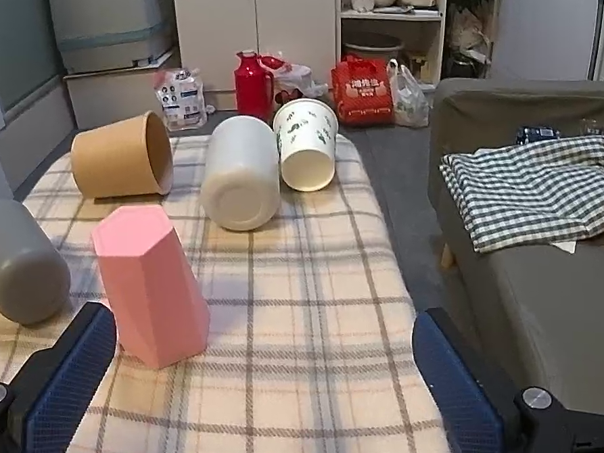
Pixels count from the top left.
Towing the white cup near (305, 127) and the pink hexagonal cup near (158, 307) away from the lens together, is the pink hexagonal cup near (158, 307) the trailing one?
yes
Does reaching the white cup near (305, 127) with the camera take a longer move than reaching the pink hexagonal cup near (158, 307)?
yes
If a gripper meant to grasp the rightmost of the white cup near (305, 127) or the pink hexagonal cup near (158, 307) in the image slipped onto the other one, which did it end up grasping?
the pink hexagonal cup
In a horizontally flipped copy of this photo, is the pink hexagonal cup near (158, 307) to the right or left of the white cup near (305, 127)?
right
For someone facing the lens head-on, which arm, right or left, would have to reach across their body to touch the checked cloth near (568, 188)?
right
